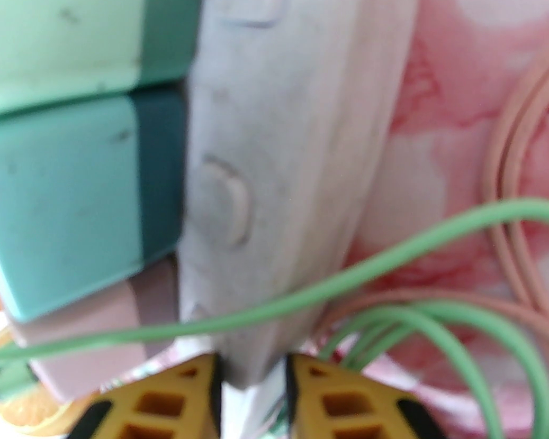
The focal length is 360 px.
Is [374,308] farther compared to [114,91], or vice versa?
[374,308]

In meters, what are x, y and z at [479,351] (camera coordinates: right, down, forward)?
(0.051, 0.033, 0.071)

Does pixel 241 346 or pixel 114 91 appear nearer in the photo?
pixel 114 91

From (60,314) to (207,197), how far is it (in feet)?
0.130

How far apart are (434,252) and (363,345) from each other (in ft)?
0.104

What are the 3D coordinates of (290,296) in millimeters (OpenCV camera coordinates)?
(3, 14, 64)

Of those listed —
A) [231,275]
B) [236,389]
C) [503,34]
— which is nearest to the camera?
[503,34]

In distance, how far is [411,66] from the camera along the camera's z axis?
0.205 feet

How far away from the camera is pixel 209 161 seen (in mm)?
63

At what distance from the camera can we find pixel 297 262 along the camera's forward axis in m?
0.063

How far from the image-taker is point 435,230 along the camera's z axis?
2.23 inches

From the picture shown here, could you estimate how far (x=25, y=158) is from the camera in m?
0.040

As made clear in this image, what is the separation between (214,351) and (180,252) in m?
0.031

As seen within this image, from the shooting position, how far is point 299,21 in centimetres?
4.2

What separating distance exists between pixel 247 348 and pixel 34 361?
5.0 centimetres

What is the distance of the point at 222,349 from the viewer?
0.290ft

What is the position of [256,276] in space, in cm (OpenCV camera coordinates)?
(-0.3, 1.1, 6.6)

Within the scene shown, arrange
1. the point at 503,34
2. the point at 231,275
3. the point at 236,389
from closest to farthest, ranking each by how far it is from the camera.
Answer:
the point at 503,34
the point at 231,275
the point at 236,389

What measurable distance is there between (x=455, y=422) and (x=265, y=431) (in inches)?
3.34

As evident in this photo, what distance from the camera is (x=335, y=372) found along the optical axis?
7.8 cm

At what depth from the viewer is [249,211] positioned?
0.061 meters

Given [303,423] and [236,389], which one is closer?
[303,423]

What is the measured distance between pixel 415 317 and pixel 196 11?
0.071 m
